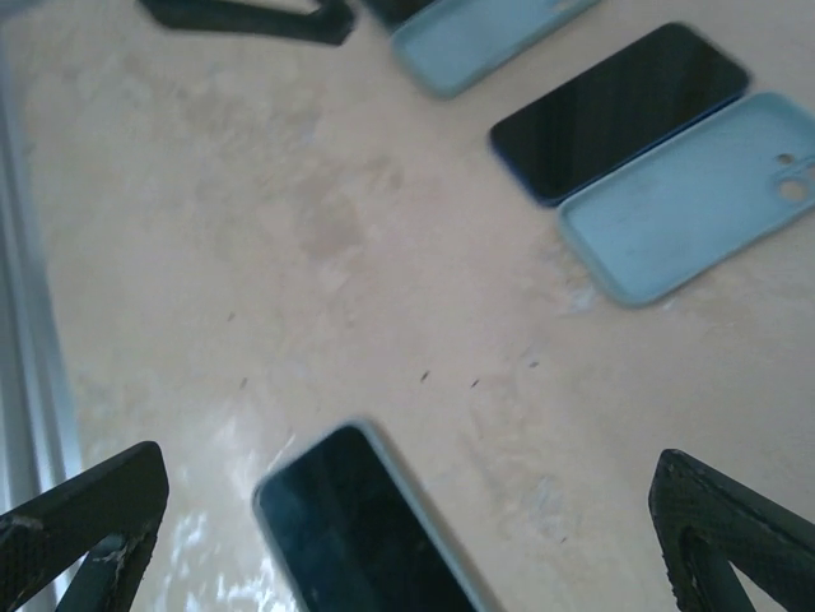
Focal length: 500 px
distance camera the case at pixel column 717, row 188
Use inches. 11.0 in
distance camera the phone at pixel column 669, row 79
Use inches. 12.0 in
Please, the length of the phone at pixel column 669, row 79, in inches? 5.8 in
